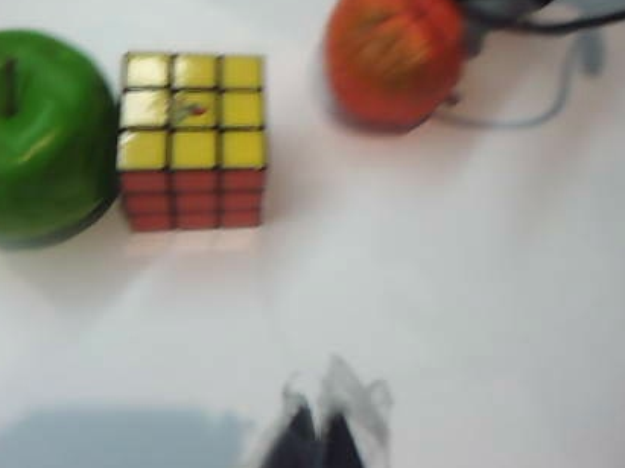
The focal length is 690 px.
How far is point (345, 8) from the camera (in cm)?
32.8
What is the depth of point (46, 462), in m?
0.262
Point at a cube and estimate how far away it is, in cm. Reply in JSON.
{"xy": [193, 154], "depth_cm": 27.0}
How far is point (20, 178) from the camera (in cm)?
24.9
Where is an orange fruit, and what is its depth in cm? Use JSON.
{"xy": [393, 43], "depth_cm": 31.7}
